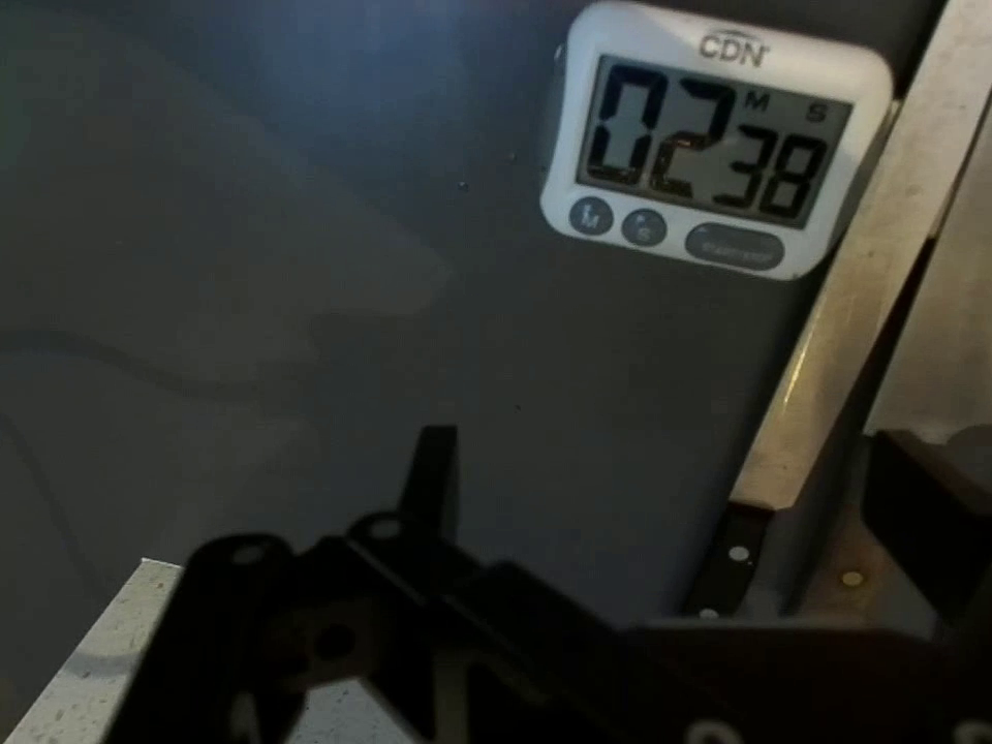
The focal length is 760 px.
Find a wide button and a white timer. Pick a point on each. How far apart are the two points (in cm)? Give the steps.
Wide button: at (748, 249), depth ≈ 20.7 cm
White timer: at (721, 112), depth ≈ 19.0 cm
Difference in the image plane ≈ 3.4 cm
Depth difference = 20.7 - 19.0 = 1.7 cm
Total distance = sqrt(difference in the image plane^2 + depth difference^2) = sqrt(3.4^2 + 1.7^2) = 3.8 cm
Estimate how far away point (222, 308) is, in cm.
28.3
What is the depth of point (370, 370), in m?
0.286
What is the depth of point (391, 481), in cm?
31.6
